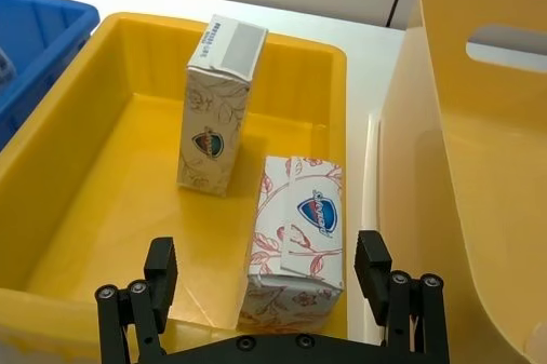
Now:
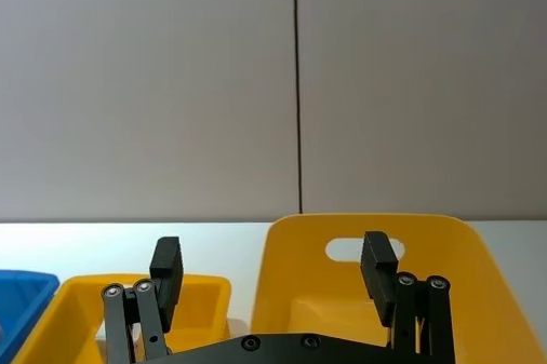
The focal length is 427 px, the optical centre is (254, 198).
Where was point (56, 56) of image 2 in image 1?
out of view
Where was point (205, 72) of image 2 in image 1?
out of view
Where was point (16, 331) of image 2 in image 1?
[46, 60]
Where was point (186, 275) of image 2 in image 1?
[277, 39]
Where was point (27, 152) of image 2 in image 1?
out of view
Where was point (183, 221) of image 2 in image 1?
[240, 1]
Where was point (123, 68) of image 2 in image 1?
out of view
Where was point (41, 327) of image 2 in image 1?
[82, 62]
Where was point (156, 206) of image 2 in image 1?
out of view
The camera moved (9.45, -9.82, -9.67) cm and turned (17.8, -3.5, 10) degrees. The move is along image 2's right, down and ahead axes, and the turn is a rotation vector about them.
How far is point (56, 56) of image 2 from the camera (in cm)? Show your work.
Match in image 1: out of view, so can't triangulate
Depth by eye ≈ 50.6 cm
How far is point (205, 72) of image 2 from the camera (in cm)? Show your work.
Match in image 1: out of view, so can't triangulate
Depth by eye ≈ 49.7 cm
